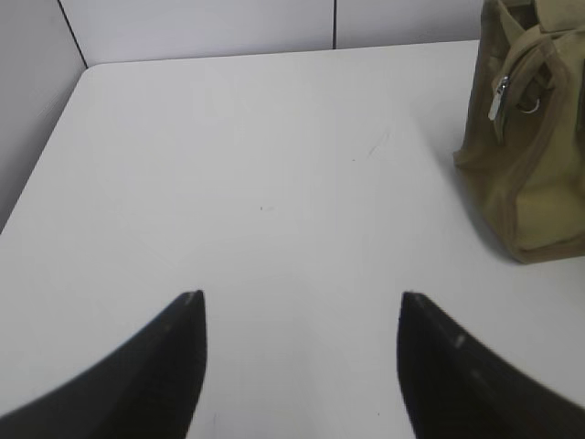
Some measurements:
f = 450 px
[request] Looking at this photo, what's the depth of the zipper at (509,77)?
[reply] 36.5 cm
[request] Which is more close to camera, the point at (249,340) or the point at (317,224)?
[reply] The point at (249,340)
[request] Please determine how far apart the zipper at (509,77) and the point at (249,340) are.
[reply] 30.4 cm
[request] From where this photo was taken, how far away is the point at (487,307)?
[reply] 38.9 cm
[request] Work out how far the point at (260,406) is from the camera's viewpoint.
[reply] 34.7 cm
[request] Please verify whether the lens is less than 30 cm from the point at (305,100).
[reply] No
